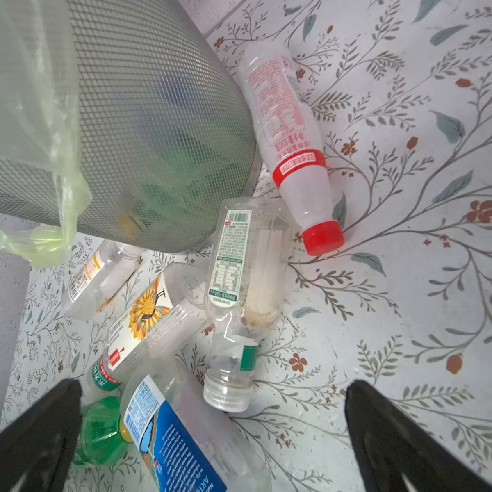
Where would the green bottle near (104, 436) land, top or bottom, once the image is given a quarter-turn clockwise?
top
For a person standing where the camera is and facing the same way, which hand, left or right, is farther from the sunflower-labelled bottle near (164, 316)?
right
